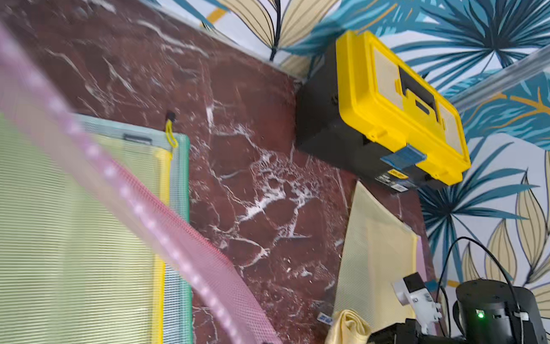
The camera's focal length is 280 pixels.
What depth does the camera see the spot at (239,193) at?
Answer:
About 18.0 in
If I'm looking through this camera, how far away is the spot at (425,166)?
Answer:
About 22.9 in
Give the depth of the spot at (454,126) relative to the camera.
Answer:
About 25.0 in
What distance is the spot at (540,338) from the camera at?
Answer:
About 11.7 in
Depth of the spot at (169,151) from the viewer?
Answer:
About 15.8 in
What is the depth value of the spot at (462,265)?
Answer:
About 30.1 in
